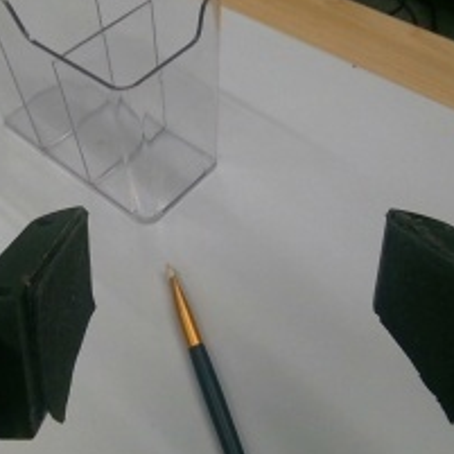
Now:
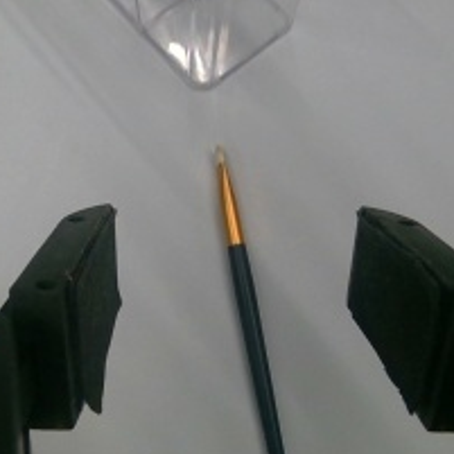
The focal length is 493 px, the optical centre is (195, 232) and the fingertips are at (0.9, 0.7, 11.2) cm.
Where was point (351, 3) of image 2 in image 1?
[262, 140]
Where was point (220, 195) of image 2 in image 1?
[174, 304]
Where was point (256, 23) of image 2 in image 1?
[186, 166]
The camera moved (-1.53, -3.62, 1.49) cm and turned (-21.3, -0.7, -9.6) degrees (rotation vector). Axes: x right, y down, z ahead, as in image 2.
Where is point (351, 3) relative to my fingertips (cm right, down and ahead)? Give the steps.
Same point in image 1: (262, 140)
Lens distortion: small
Without the rotation = (262, 140) rotated by (21.3, 0.7, 9.6) degrees = (313, -58)
Disparity in y = -58 - 3 = -61 px
Pixels from centre = -58 - 232 = -290 px
Depth = (focal length × move down - pixels from centre × move ahead) / disparity = (493 × (-3.62) - (-290) × 1.49) / (-61) = (-1784.66 - (-432.1)) / (-61) = -1352.56 / (-61) = 22.2 cm
Right of the camera = (x - centre x) × depth / focal length = (351 - 195) × 22.2 / 493 = 7.0 cm
Down from the camera = (y - centre y) × depth / focal length = (3 - 232) × 22.2 / 493 = -10.3 cm
Offset = (right, down, depth) - fingertips = (7.0, -10.3, 22.2) - (0.9, 0.7, 11.2) = (6.1, -11.0, 11.0) cm
Between the fingers? no
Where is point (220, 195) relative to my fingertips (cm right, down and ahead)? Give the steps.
Same point in image 1: (174, 304)
Lens distortion: small
Without the rotation = (174, 304) rotated by (21.3, 0.7, 9.6) degrees = (184, 115)
Disparity in y = 115 - 195 = -80 px
Pixels from centre = 115 - 232 = -117 px
Depth = (focal length × move down - pixels from centre × move ahead) / disparity = (493 × (-3.62) - (-117) × 1.49) / (-80) = (-1784.66 - (-174.33)) / (-80) = -1610.33 / (-80) = 20.1 cm
Right of the camera = (x - centre x) × depth / focal length = (220 - 195) × 20.1 / 493 = 1.0 cm
Down from the camera = (y - centre y) × depth / focal length = (195 - 232) × 20.1 / 493 = -1.5 cm
Offset = (right, down, depth) - fingertips = (1.0, -1.5, 20.1) - (0.9, 0.7, 11.2) = (0.1, -2.2, 8.9) cm
Between the fingers? no
